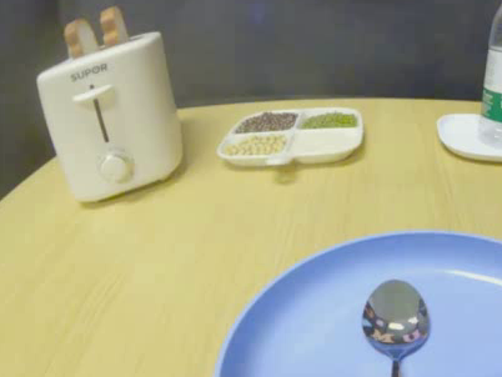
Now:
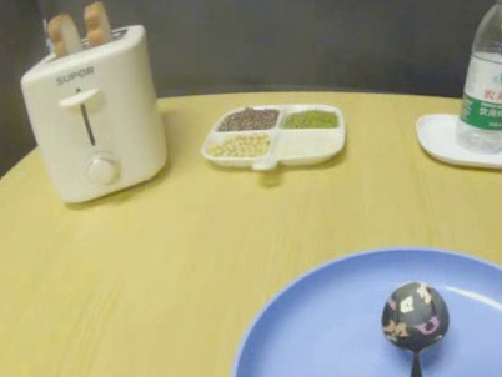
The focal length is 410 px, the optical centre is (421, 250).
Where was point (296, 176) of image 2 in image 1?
[312, 173]
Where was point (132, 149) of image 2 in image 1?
[146, 145]
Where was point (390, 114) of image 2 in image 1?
[410, 115]
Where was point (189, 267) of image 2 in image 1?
[195, 259]
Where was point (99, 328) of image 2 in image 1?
[96, 318]
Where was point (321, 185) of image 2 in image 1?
[338, 181]
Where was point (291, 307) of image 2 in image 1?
[293, 293]
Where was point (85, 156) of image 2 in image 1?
[98, 153]
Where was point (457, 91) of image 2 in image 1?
[478, 91]
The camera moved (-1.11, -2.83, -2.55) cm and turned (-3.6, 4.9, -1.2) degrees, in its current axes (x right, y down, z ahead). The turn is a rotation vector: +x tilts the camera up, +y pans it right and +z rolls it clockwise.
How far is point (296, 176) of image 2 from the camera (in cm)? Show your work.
In image 1: (312, 173)
Lens distortion: too large to triangulate
Depth ≈ 41.0 cm
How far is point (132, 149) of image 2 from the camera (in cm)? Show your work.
In image 1: (146, 145)
Lens distortion: too large to triangulate
Depth ≈ 31.2 cm
